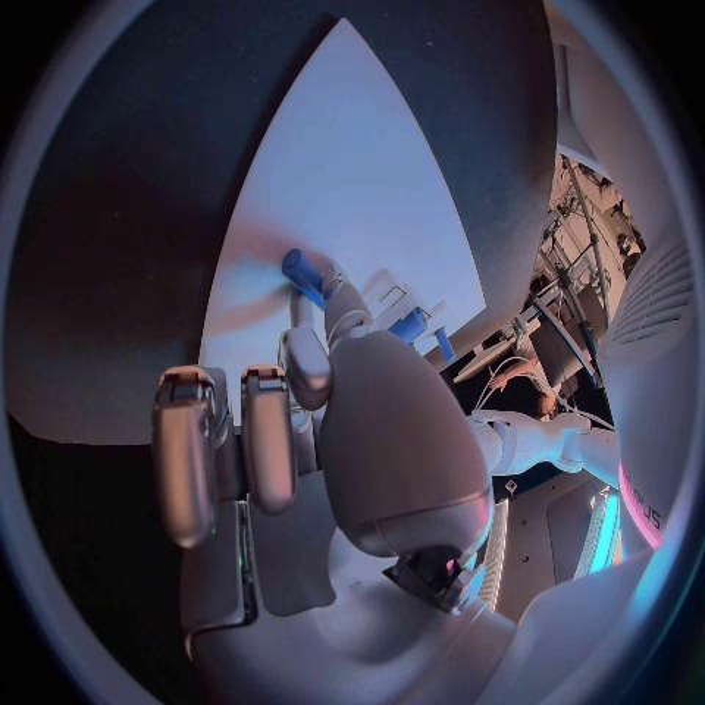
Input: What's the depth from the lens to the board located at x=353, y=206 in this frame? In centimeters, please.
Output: About 9.7 cm.
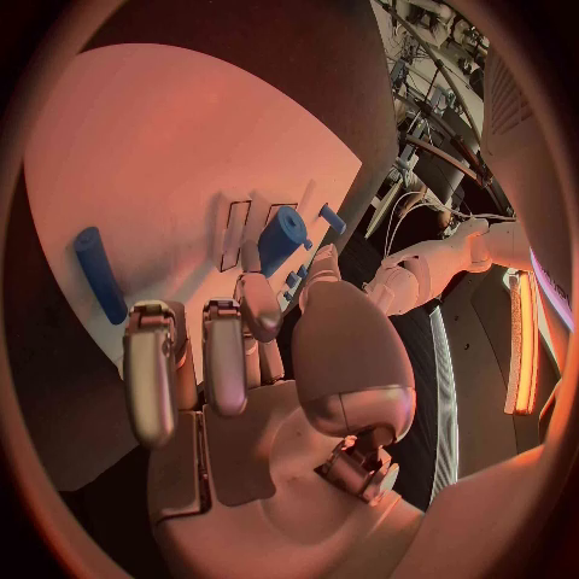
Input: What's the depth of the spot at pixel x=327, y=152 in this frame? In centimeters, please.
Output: About 15.8 cm.
